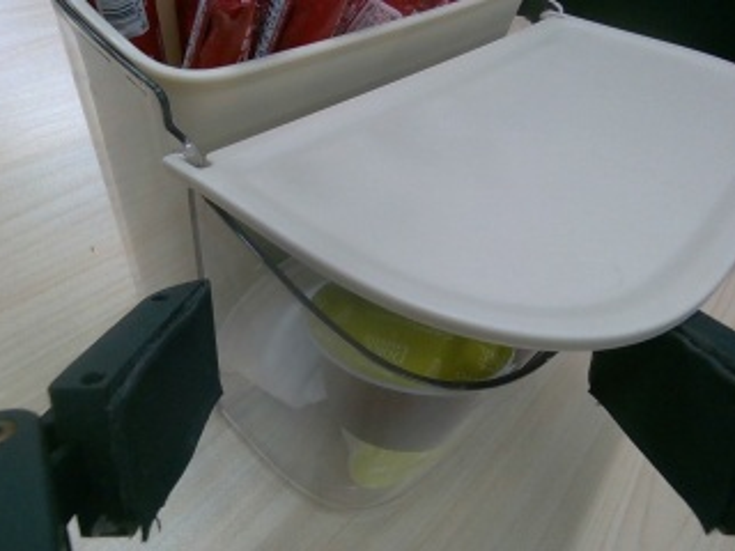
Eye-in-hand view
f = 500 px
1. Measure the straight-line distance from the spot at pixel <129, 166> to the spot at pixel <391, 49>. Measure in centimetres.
7.3
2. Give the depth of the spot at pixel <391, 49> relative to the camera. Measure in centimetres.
12.4
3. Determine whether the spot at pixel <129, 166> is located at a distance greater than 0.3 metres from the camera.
no
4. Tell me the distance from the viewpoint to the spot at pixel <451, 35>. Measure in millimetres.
143
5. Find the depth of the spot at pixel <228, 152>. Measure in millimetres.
102
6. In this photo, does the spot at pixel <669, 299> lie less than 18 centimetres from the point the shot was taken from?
yes
